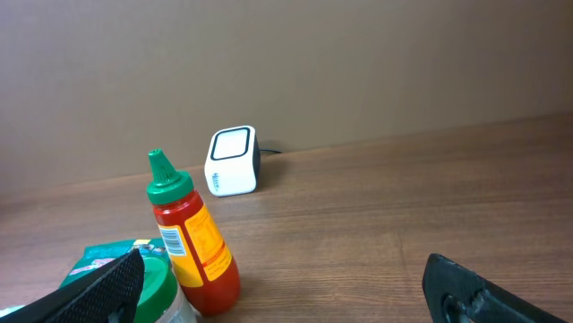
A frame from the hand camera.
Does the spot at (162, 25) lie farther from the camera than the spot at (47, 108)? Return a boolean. False
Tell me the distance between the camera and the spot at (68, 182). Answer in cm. ~75.6 cm
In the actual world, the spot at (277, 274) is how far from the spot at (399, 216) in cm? ~17.5 cm
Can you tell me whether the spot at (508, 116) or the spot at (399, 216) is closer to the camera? The spot at (399, 216)
